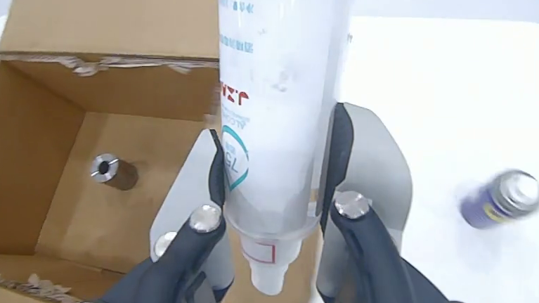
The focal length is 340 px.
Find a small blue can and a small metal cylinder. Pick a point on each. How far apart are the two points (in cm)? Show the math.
Small blue can: pixel (502, 200), depth ≈ 28.5 cm
Small metal cylinder: pixel (111, 170), depth ≈ 41.3 cm
Offset across the image ≈ 39.7 cm
Depth offset = 41.3 - 28.5 = 12.8 cm
Straight-line distance = sqrt(offset across the image^2 + depth offset^2) = sqrt(39.7^2 + 12.8^2) = 41.7 cm
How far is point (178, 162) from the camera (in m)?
0.46
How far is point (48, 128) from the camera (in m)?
0.46
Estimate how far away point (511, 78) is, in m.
0.43
